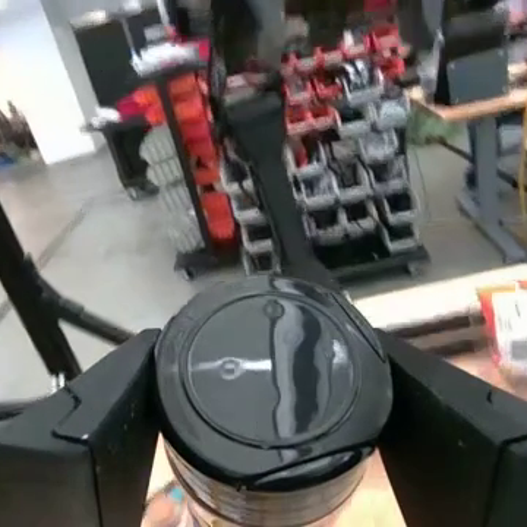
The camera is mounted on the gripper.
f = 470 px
The black lid near <274, 375> — depth? about 3 in
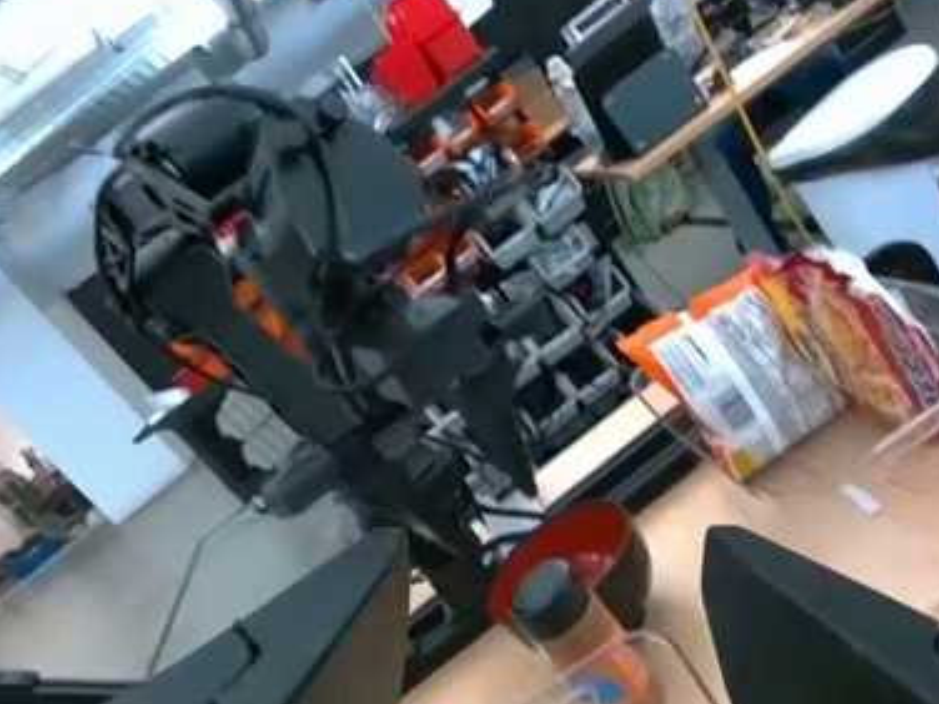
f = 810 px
The red bowl — depth? about 22 in
